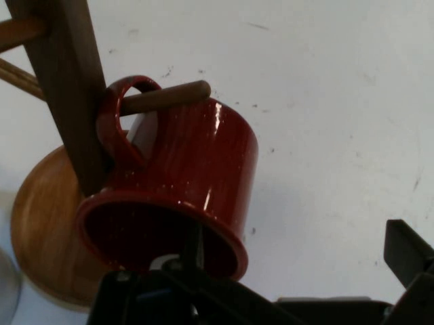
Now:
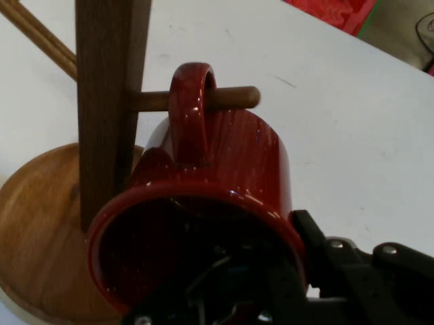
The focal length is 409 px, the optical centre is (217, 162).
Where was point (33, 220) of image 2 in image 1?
[50, 220]
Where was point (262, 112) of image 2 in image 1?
[239, 67]
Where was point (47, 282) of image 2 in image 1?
[76, 271]
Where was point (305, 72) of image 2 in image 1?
[276, 14]
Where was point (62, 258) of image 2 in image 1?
[83, 248]
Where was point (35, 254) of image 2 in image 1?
[59, 249]
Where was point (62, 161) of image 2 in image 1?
[62, 161]
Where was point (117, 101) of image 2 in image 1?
[87, 116]
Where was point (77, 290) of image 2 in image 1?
[103, 272]
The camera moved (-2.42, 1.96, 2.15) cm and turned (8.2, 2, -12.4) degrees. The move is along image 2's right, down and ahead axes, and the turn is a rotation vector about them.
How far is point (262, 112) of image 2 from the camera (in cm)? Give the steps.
Same point in image 1: (239, 67)
Lens distortion: small
Corrected for the turn = (239, 67) rotated by (-8.2, -2, 12.4) degrees = (238, 132)
Parallax in x = 238 − 262 = -24 px
Pixels from centre = 238 − 217 = 21 px
Depth = (focal length × move right − pixels from centre × move ahead) ÷ parallax = (409 × (-2.42) − 21 × 2.15) ÷ (-24) = (-989.78 − 45.15) ÷ (-24) = -1034.93 ÷ (-24) = 43.1 cm
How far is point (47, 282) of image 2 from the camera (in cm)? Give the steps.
Same point in image 1: (76, 271)
Lens distortion: small
Corrected for the turn = (76, 271) rotated by (-8.2, -2, 12.4) degrees = (25, 301)
Parallax in x = 25 − 47 = -22 px
Pixels from centre = 25 − 217 = -192 px
Depth = (focal length × move right − pixels from centre × move ahead) ÷ parallax = (409 × (-2.42) − (-192) × 2.15) ÷ (-22) = (-989.78 − (-412.8)) ÷ (-22) = -576.98 ÷ (-22) = 26.2 cm
